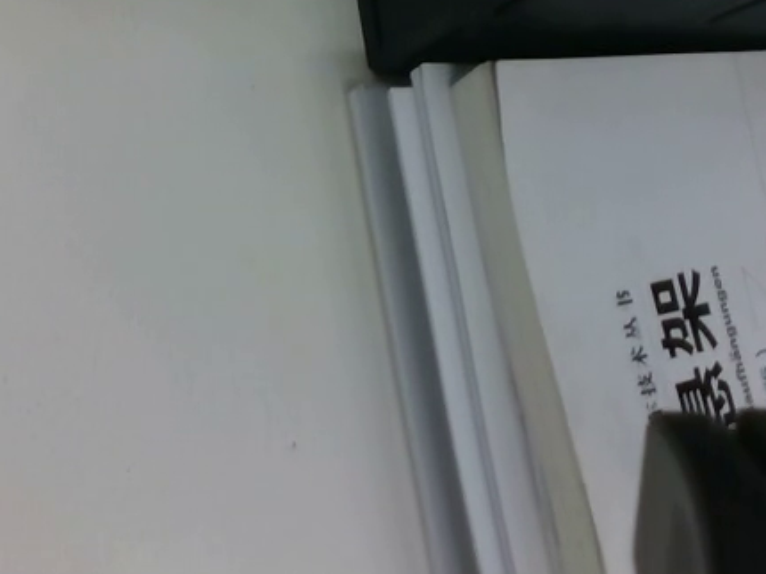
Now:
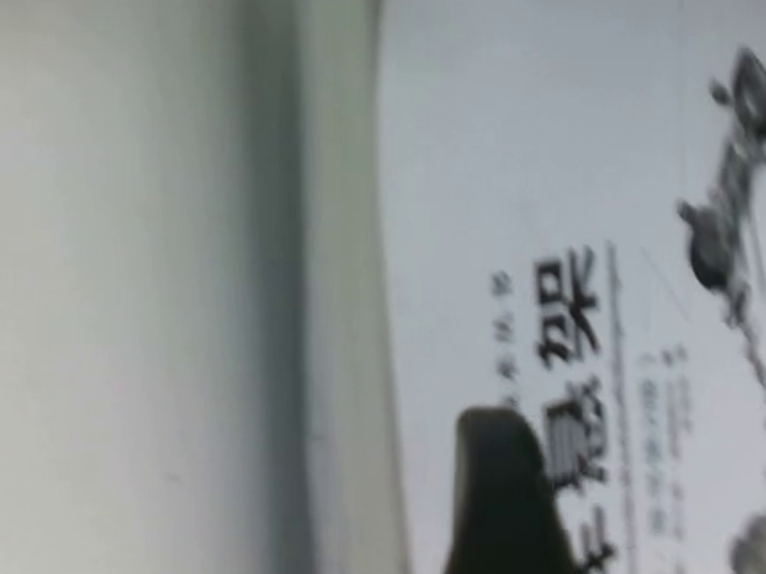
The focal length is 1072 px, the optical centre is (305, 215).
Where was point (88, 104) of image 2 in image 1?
[251, 201]
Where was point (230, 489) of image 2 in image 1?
[379, 474]
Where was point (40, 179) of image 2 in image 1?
[222, 251]
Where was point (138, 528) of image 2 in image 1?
[308, 495]
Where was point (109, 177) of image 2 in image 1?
[269, 249]
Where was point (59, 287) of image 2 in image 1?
[239, 322]
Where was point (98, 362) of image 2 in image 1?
[270, 374]
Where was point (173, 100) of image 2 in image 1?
[311, 196]
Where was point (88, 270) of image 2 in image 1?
[258, 311]
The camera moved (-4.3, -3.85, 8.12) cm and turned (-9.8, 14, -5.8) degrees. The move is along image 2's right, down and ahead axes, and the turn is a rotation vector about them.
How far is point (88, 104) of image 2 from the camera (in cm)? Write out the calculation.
Match in image 1: (251, 201)
Lens distortion: small
With the camera's turn undone = (251, 201) rotated by (9.8, -14, 5.8) degrees = (-13, -10)
Disparity in y = -10 − 104 = -114 px
Pixels from centre = -10 − 215 = -225 px
Depth = (focal length × move down − pixels from centre × move ahead) ÷ disparity = (1072 × (-3.85) − (-225) × 8.12) ÷ (-114) = (-4127.2 − (-1827)) ÷ (-114) = -2300.2 ÷ (-114) = 20.2 cm
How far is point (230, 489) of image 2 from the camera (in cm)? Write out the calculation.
Match in image 1: (379, 474)
Lens distortion: small
With the camera's turn undone = (379, 474) rotated by (9.8, -14, 5.8) degrees = (99, 281)
Disparity in y = 281 − 489 = -208 px
Pixels from centre = 281 − 215 = 66 px
Depth = (focal length × move down − pixels from centre × move ahead) ÷ disparity = (1072 × (-3.85) − 66 × 8.12) ÷ (-208) = (-4127.2 − 535.92) ÷ (-208) = -4663.12 ÷ (-208) = 22.4 cm
